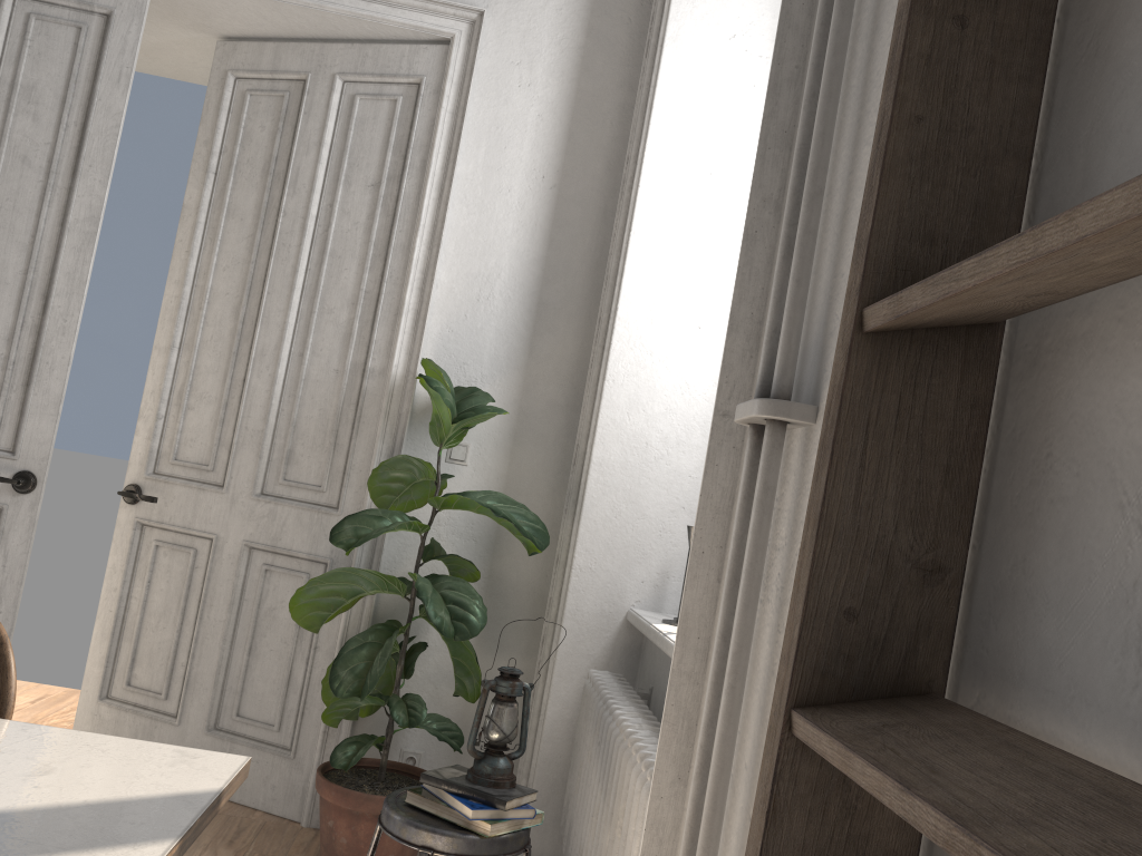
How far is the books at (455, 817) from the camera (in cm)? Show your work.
Endpoints: (406, 796), (540, 824)
Actual size ≈ 30.2 cm
Size in the image = √((540 - 406)² + (824 - 796)²) = 137 px
Focal length ≈ 990 px
Distance = focal length · actual size / size in the image = 990 · 30.2 / 137 = 218.2 cm
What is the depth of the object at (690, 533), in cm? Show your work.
Endpoints: (693, 526), (667, 624)
Actual size ≈ 29.6 cm
Size in the image = √((693 - 667)² + (624 - 526)²) = 101 px
Distance = focal length · actual size / size in the image = 990 · 29.6 / 101 = 290.1 cm
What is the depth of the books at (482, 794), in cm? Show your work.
Endpoints: (426, 770), (529, 802)
Actual size ≈ 23.6 cm
Size in the image = √((529 - 426)² + (802 - 770)²) = 108 px
Distance = focal length · actual size / size in the image = 990 · 23.6 / 108 = 216.3 cm
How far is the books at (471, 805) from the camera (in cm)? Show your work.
Endpoints: (425, 790), (536, 812)
Actual size ≈ 24.8 cm
Size in the image = √((536 - 425)² + (812 - 790)²) = 113 px
Distance = focal length · actual size / size in the image = 990 · 24.8 / 113 = 217.3 cm
